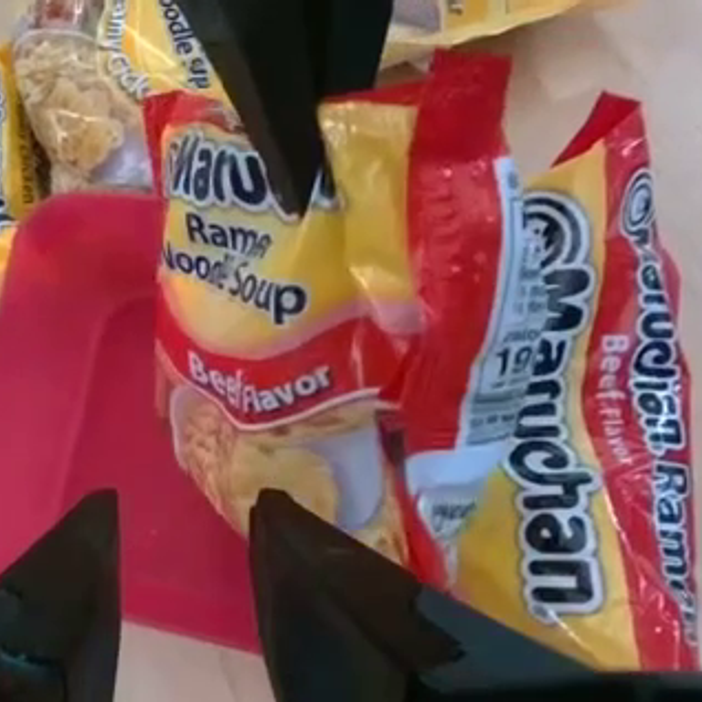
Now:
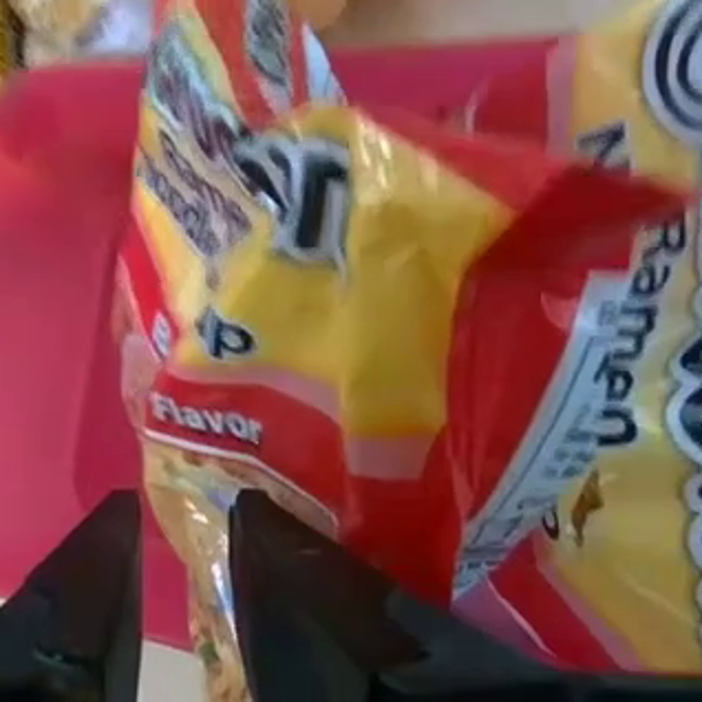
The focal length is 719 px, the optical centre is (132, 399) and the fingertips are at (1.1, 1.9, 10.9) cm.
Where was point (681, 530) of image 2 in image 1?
[514, 526]
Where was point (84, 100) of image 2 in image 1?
[104, 218]
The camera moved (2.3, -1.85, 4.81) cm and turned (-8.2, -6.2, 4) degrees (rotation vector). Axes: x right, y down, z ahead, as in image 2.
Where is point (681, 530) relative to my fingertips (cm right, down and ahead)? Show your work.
Same point in image 1: (514, 526)
Lens distortion: small
Without the rotation = (514, 526) rotated by (8.2, 6.2, -4) degrees = (619, 396)
Shift in y = 396 - 530 = -134 px
Pixels from centre = 396 - 399 = -3 px
Depth = (focal length × move down - pixels from centre × move ahead) / shift = (719 × (-1.85) - (-3) × 4.81) / (-134) = (-1330.15 - (-14.43)) / (-134) = -1315.72 / (-134) = 9.8 cm
Right of the camera = (x - centre x) × depth / focal length = (681 - 132) × 9.8 / 719 = 7.5 cm
Down from the camera = (y - centre y) × depth / focal length = (530 - 399) × 9.8 / 719 = 1.8 cm
From the fingertips = (right, down, depth) - fingertips = (7.5, 1.8, 9.8) - (1.1, 1.9, 10.9) = (6.4, -0.1, -1.1) cm
If I closed now, would that point be between the fingertips? no
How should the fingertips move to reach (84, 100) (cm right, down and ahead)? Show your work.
Same point in image 1: (104, 218)
Lens distortion: small
Without the rotation = (104, 218) rotated by (8.2, 6.2, -4) degrees = (166, 103)
Shift in x = 166 - 84 = 82 px
Pixels from centre = 166 - 132 = 34 px
Depth = (focal length × move right - pixels from centre × move ahead) / shift = (719 × 2.3 - 34 × 4.81) / 82 = (1653.7 - 163.54) / 82 = 1490.16 / 82 = 18.2 cm
Right of the camera = (x - centre x) × depth / focal length = (84 - 132) × 18.2 / 719 = -1.2 cm
Down from the camera = (y - centre y) × depth / focal length = (100 - 399) × 18.2 / 719 = -7.6 cm
From the fingertips = (right, down, depth) - fingertips = (-1.2, -7.6, 18.2) - (1.1, 1.9, 10.9) = (-2.3, -9.5, 7.3) cm
If I closed now, would that point be between the fingertips? no
